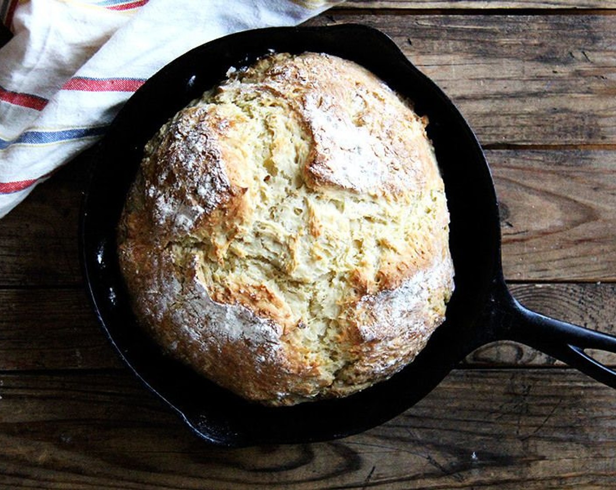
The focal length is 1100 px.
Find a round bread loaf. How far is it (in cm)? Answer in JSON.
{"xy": [291, 233], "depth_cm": 67.5}
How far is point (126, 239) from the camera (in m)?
0.712
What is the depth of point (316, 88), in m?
0.695
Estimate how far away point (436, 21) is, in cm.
80.6
